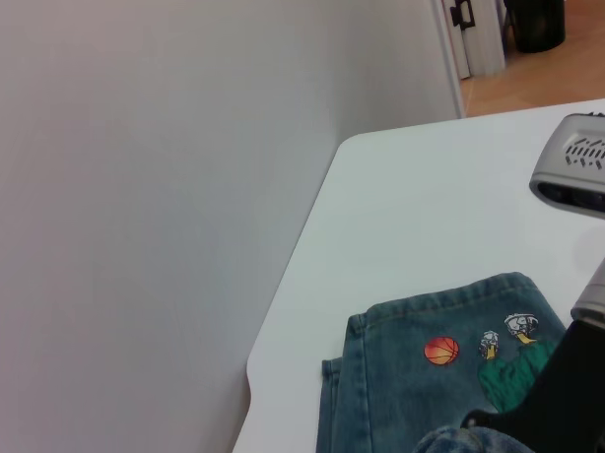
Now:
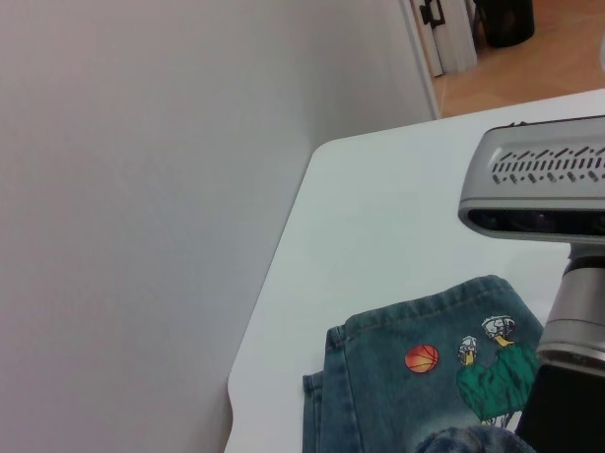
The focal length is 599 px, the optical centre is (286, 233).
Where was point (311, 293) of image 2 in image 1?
[333, 282]
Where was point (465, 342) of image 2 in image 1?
[487, 336]
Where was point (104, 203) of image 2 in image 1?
[138, 178]
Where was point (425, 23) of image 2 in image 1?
[454, 24]
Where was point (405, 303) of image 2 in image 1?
[428, 295]
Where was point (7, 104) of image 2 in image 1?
[52, 74]
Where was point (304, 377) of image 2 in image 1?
[324, 362]
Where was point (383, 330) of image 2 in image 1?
[404, 321]
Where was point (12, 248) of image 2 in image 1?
[50, 215]
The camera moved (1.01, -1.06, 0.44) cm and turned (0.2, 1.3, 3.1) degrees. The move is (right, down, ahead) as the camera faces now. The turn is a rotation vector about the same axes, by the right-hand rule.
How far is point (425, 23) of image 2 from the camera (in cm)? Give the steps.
Match in image 1: (454, 24)
Lens distortion: small
Corrected for the turn = (454, 24) rotated by (-0.2, -1.3, -3.1) degrees = (428, 19)
Parallax in y = 19 - 23 = -4 px, too small to triangulate
Estimated depth ≈ 198.4 cm
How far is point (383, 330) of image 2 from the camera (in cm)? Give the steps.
Match in image 1: (404, 321)
Lens distortion: small
Corrected for the turn = (404, 321) rotated by (-0.2, -1.3, -3.1) degrees = (395, 317)
Parallax in y = 317 - 330 = -13 px
Pixels from centre = 317 - 233 = 84 px
Depth = (focal length × move down - pixels from centre × move ahead) / parallax = (599 × (-1.06) - 84 × 0.44) / (-13) = (-634.94 - 36.96) / (-13) = -671.9 / (-13) = 51.7 cm
